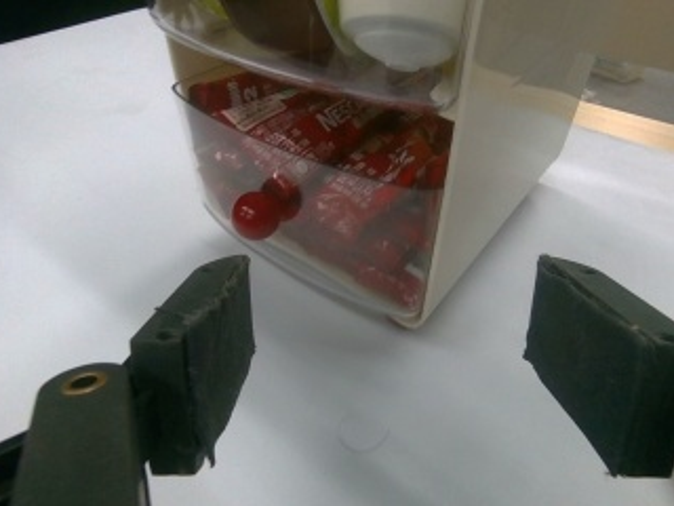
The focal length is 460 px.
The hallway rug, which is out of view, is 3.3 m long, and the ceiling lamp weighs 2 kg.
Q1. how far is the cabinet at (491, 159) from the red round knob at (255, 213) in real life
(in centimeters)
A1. 8 centimetres.

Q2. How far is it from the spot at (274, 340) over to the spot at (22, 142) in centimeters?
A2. 25 centimetres.

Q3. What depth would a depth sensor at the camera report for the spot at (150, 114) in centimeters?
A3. 34 centimetres.

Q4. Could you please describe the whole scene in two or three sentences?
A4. A small off-white storage unit with clear, curved drawer fronts stands on a white surface. Its lower drawer is filled with red packets and has a shiny red round handle, while other items are partly visible in the compartment above. Two dark gripper jaws reach in from the left and right sides of the picture.

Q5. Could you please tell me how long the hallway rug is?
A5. The hallway rug is 3.3 m long.

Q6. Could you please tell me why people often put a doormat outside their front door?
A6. People use a doormat so that they can wipe dirt and moisture off their shoes before going inside.

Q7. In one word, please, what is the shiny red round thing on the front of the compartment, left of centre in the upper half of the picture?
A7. Knob

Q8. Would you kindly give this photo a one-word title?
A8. Storage

